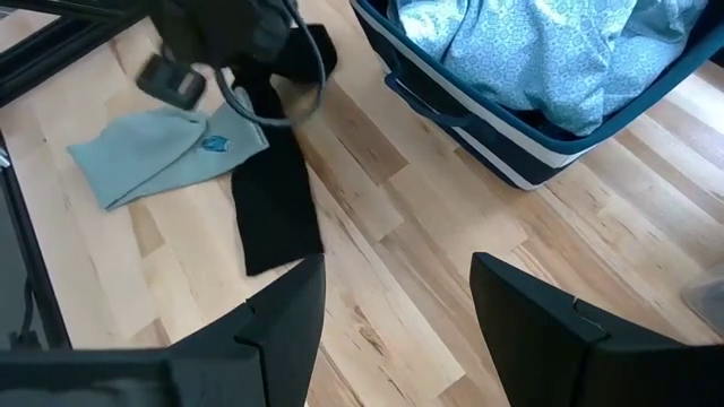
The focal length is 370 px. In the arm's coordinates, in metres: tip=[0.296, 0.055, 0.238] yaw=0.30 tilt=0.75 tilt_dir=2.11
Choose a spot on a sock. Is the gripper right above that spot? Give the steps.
Sock: at (153, 153)
Going straight down, the gripper lands at: (438, 319)
Error right in the picture ≈ -0.328 m
Error up in the picture ≈ 0.195 m
Picture right, in the arm's axes = (cos(yaw), sin(yaw)) = (cos(0.30), sin(0.30)) = (0.955, 0.296)
Picture up, in the arm's axes = (-sin(yaw), cos(yaw)) = (-0.296, 0.955)
Move = error right × picture right + error up × picture up = -0.328 × (0.955, 0.296) + 0.195 × (-0.296, 0.955) = (-0.371, 0.089) m
Goal = tip + move = (0.296, 0.055) + (-0.371, 0.089) = (-0.075, 0.144) m
Distance to move = √((-0.371)² + 0.089²) = 0.382 m
Lined up (within 0.02 m)? 0.382 ≥ 0.02, so no
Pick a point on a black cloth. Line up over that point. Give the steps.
Black cloth: at (277, 209)
Going straight down, the gripper lands at: (438, 319)
Error right in the picture ≈ -0.166 m
Error up in the picture ≈ 0.117 m
Picture right, in the arm's axes = (cos(yaw), sin(yaw)) = (cos(0.30), sin(0.30)) = (0.955, 0.296)
Picture up, in the arm's axes = (-sin(yaw), cos(yaw)) = (-0.296, 0.955)
Move = error right × picture right + error up × picture up = -0.166 × (0.955, 0.296) + 0.117 × (-0.296, 0.955) = (-0.193, 0.063) m
Goal = tip + move = (0.296, 0.055) + (-0.193, 0.063) = (0.103, 0.118) m
Distance to move = √((-0.193)² + 0.063²) = 0.203 m
Lined up to begin with (within 0.02 m)? 0.203 ≥ 0.02, so no
